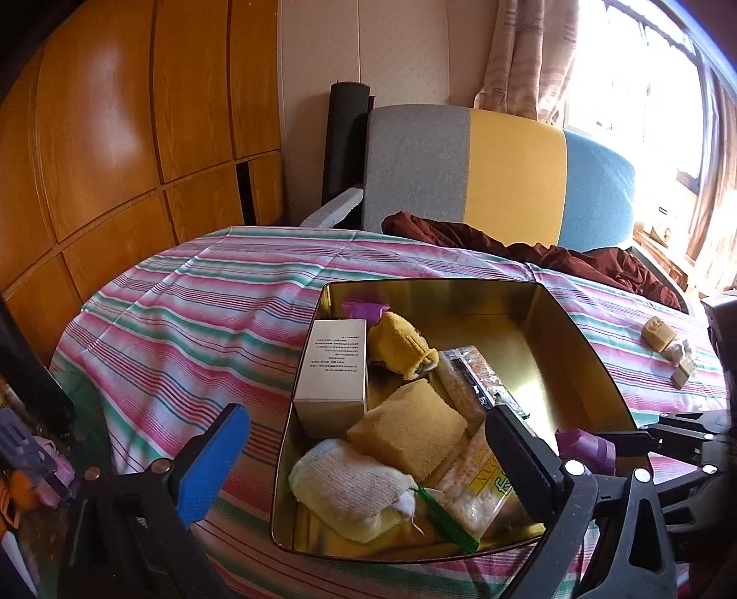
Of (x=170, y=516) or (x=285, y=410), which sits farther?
(x=285, y=410)

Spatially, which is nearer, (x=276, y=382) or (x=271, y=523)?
(x=271, y=523)

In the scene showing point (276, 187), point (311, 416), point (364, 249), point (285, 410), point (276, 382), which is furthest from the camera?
point (276, 187)

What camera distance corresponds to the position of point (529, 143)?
0.744 m

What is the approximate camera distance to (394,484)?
14.9cm

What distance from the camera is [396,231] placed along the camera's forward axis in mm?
583

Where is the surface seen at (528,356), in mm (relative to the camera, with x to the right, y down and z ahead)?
(188, 40, 289)

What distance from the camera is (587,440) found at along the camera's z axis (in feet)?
0.468

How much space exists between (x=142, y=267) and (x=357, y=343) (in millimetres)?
644

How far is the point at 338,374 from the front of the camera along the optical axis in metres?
0.211

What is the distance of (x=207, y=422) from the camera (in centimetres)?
22.3

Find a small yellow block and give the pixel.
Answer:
[659, 330]

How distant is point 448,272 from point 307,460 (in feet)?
1.195

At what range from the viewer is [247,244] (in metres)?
0.571

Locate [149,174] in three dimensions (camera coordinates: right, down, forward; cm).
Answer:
(-63.8, -43.2, 56.1)

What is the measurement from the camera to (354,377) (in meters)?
0.208

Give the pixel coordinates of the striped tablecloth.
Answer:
(184,323)

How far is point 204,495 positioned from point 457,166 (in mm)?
1070

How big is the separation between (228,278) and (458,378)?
1.347 feet
